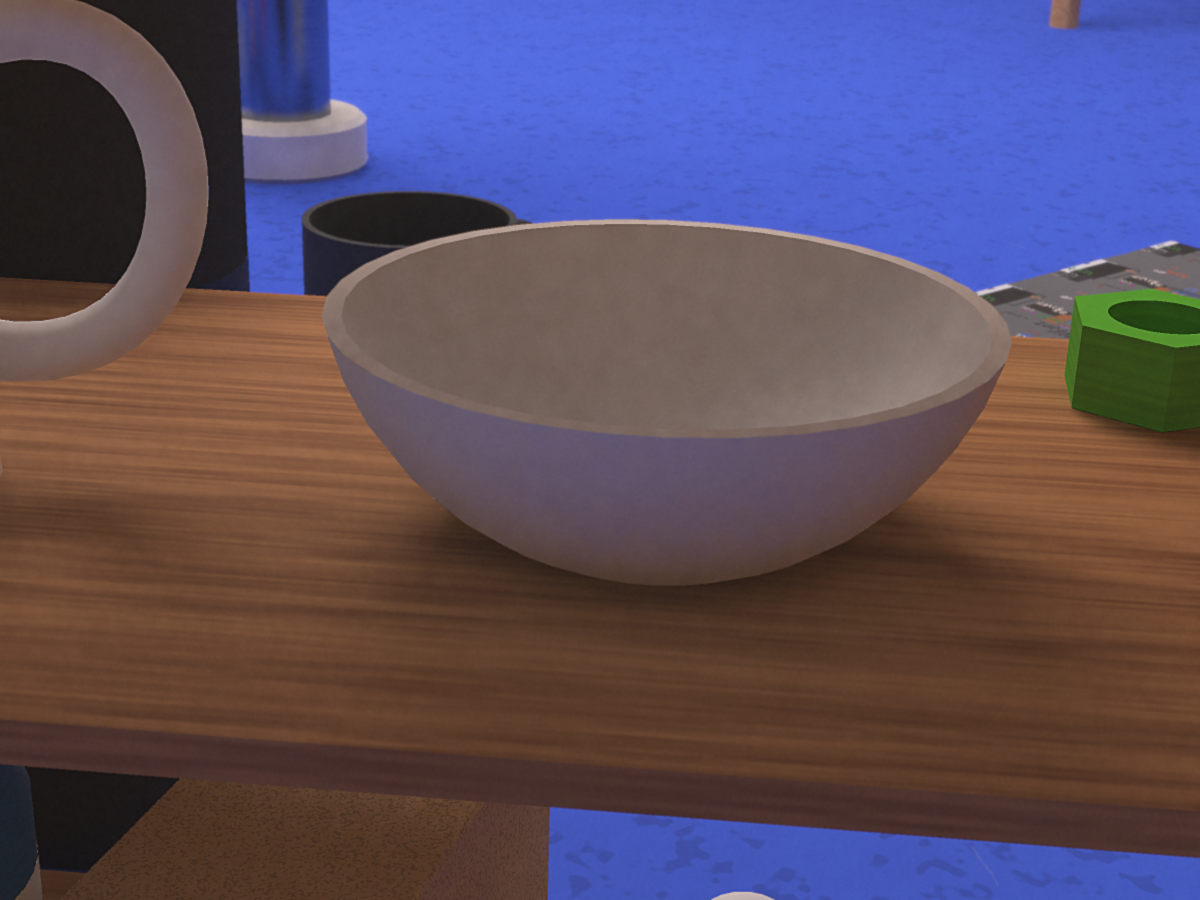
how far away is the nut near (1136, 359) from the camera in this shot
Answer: Its depth is about 34.4cm.
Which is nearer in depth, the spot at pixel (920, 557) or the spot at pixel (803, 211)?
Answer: The spot at pixel (920, 557) is closer.
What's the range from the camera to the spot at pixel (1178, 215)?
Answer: Approximately 114.6cm.
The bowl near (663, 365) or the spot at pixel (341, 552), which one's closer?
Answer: The spot at pixel (341, 552) is closest.
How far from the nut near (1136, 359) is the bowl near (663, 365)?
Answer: Best guess: 9.0cm.
